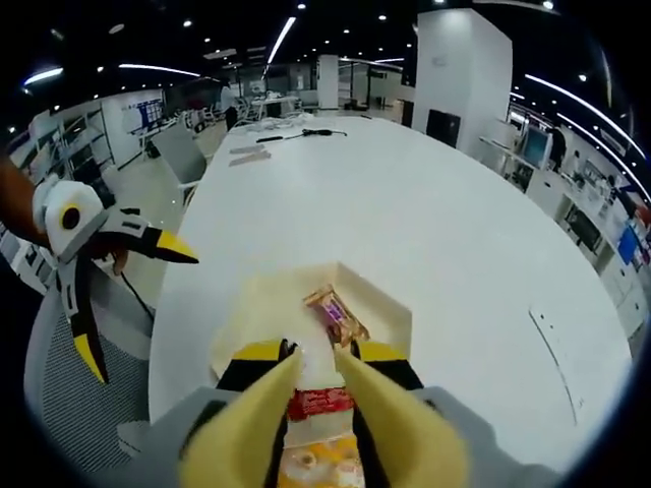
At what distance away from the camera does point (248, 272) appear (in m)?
0.302

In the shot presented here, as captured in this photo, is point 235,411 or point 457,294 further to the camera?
point 457,294

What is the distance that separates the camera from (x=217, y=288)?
0.279 m

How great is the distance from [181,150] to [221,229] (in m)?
1.125

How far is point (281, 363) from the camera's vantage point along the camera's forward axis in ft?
0.267

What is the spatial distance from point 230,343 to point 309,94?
6392mm

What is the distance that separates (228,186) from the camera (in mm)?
514

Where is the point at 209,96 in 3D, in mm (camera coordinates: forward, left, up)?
(4548, 3355, 4491)

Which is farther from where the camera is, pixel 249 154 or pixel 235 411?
pixel 249 154

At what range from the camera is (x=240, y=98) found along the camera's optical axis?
4854 mm

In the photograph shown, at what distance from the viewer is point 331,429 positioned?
14.2cm

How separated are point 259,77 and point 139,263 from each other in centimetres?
594.0

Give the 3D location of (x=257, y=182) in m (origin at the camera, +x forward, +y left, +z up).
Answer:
(0.524, 0.166, 0.168)

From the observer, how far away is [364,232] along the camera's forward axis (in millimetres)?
370

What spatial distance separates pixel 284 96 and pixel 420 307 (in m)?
6.144

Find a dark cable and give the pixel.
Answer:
(305, 132)

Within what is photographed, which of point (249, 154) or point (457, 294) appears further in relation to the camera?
point (249, 154)

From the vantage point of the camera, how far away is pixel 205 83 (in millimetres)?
4260

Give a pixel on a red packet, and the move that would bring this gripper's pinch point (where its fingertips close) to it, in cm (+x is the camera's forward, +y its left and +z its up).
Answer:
(317,402), offset (3.2, 1.5, -8.8)
